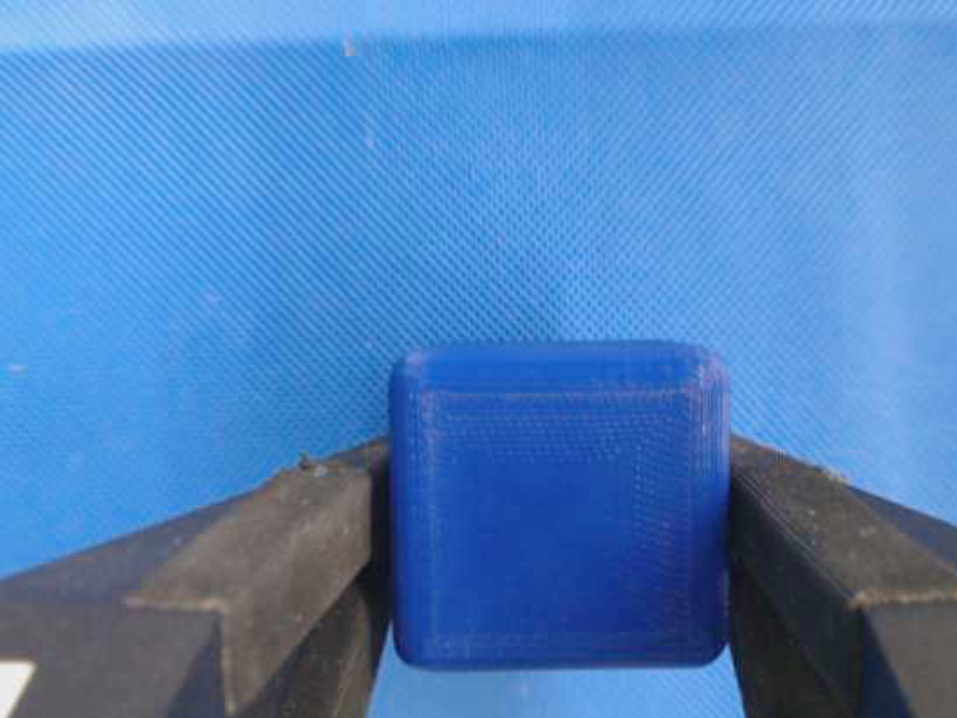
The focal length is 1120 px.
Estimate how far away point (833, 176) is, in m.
0.181
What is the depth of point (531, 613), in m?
0.129
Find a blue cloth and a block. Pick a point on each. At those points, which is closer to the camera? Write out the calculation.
Blue cloth: pixel (562, 195), depth ≈ 17.9 cm
Block: pixel (557, 504), depth ≈ 12.8 cm
Compare the depths: 12.8 < 17.9
Closer: block
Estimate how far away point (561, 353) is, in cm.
12.8
